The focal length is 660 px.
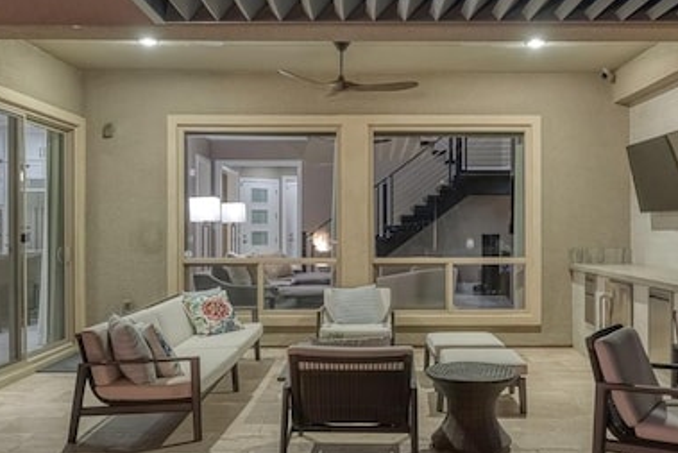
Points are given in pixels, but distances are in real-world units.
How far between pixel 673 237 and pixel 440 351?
278cm

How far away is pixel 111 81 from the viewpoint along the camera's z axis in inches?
289

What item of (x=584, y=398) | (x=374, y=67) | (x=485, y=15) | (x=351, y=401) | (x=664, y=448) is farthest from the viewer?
(x=374, y=67)

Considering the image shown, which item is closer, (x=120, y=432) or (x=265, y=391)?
(x=120, y=432)

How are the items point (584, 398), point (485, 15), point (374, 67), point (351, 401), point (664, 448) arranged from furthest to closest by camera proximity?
1. point (374, 67)
2. point (584, 398)
3. point (485, 15)
4. point (351, 401)
5. point (664, 448)

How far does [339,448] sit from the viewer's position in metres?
4.18

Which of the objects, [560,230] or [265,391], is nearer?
[265,391]

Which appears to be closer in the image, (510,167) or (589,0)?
(589,0)

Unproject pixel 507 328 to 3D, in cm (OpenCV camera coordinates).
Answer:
(186, 114, 753)

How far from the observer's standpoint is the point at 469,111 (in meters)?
7.52

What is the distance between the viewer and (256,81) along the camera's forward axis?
7.46m

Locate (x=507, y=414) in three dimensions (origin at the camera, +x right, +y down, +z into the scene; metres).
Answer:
(1.23, 1.38, 4.95)

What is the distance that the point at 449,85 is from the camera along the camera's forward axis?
7.54 meters

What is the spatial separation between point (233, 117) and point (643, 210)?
4335 millimetres

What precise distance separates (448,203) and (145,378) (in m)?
4.82

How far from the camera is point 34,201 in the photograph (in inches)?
252

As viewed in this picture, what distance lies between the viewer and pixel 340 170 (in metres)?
7.49

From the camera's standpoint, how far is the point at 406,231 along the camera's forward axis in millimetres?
7887

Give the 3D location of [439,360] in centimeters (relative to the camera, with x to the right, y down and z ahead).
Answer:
(75, 102, 507)

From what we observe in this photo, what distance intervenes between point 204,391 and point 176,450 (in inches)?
17.8

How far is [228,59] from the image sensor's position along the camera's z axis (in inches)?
272

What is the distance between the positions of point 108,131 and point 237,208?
170cm

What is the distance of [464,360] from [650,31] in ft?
8.15
